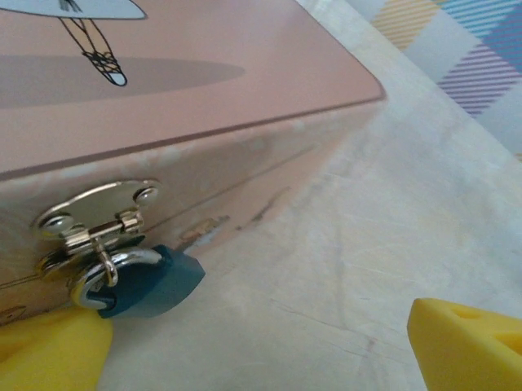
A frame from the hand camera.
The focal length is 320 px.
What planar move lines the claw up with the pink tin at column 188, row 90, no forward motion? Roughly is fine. 2 centimetres left, then 6 centimetres up
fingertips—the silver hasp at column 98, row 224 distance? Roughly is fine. 5 centimetres
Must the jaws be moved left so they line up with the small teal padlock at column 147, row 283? yes
